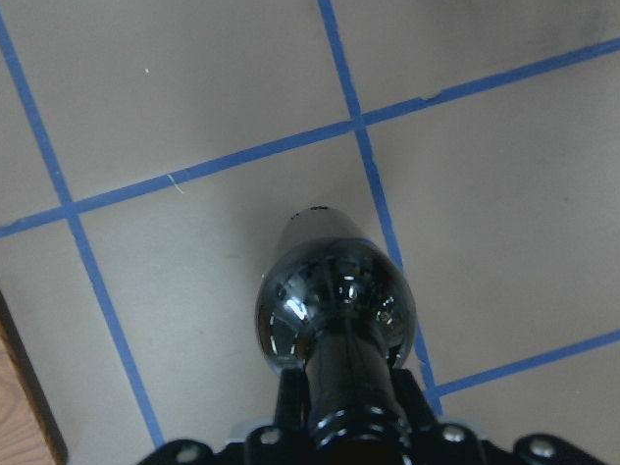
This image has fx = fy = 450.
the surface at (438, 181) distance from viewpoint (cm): 37.6
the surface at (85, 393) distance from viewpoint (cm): 38.5
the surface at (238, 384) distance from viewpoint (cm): 39.1
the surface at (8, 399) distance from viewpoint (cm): 38.0
